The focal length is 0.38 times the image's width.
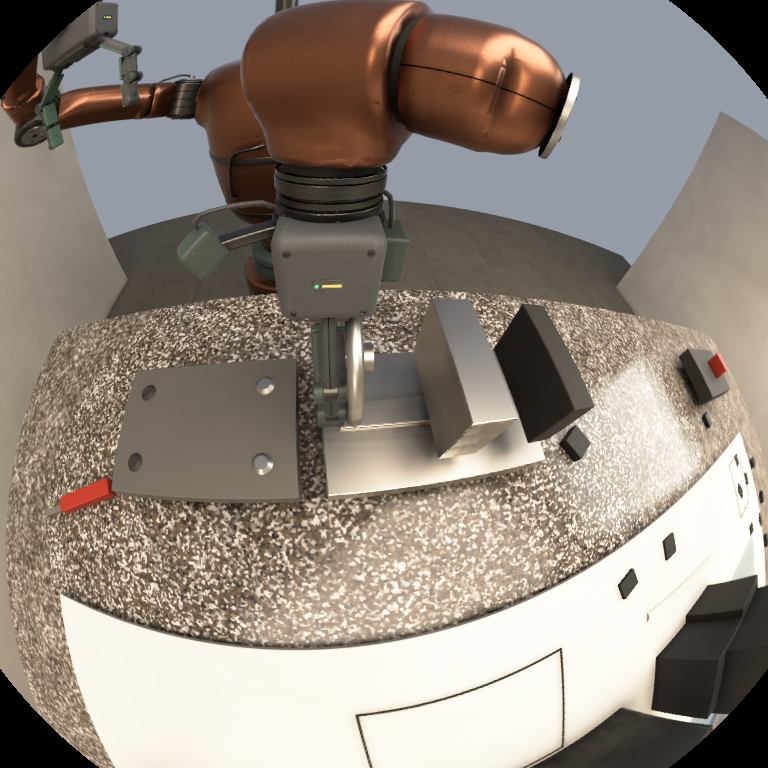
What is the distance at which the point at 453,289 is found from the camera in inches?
66.55

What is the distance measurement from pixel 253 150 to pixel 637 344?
1.09 meters

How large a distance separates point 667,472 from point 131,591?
98.7cm

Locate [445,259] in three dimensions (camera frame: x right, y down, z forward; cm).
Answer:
(43.2, -87.4, 186.5)

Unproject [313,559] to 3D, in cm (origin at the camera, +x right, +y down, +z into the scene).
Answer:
(-8.2, 20.3, 28.4)

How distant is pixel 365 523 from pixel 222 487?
0.17m

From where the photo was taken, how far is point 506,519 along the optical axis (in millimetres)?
334

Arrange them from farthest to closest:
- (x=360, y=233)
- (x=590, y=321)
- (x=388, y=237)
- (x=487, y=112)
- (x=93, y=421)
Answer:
(x=590, y=321) → (x=93, y=421) → (x=388, y=237) → (x=360, y=233) → (x=487, y=112)

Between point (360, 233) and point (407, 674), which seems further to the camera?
point (407, 674)

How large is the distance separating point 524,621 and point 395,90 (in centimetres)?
48.1

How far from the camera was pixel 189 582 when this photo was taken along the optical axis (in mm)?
236

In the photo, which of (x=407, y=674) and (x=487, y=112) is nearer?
(x=487, y=112)

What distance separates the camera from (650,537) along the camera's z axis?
306 millimetres

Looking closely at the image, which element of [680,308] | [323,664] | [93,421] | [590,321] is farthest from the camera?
[680,308]

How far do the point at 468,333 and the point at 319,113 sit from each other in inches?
8.63

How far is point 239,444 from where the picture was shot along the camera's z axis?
295 millimetres

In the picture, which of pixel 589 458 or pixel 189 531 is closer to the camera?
pixel 189 531

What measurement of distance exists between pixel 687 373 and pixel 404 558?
1.00 meters

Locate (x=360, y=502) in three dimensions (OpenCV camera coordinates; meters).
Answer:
(-0.028, 0.144, 0.329)

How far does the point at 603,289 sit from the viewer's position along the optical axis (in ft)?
7.09

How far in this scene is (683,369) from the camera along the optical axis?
606 mm

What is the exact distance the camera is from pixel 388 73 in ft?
0.20

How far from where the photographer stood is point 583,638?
224 millimetres
